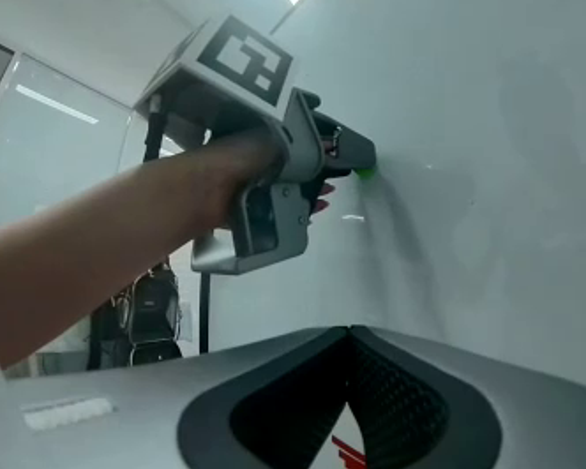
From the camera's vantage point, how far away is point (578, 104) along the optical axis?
0.104m

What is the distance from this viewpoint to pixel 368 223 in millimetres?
269

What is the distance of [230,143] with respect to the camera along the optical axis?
163mm

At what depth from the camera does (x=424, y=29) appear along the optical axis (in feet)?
0.702

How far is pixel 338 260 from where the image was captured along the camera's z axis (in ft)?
0.998

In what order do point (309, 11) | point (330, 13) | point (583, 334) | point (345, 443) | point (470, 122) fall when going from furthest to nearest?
point (309, 11), point (330, 13), point (345, 443), point (470, 122), point (583, 334)

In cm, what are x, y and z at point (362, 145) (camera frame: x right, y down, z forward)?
(6.3, -8.2, 22.9)

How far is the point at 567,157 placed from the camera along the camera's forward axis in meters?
0.115

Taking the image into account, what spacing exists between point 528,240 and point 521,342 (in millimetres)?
73

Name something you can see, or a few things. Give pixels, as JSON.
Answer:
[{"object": "magnet", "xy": [366, 168]}]

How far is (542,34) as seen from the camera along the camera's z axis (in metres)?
0.116

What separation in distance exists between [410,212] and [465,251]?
6.3cm

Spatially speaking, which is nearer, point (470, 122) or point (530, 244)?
point (530, 244)

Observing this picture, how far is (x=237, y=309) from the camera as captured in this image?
0.541m

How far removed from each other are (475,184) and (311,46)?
396 mm

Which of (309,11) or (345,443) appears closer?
(345,443)

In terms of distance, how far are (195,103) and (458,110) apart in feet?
0.685

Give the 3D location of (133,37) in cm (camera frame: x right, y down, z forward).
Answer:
(-154.4, -169.5, 193.7)
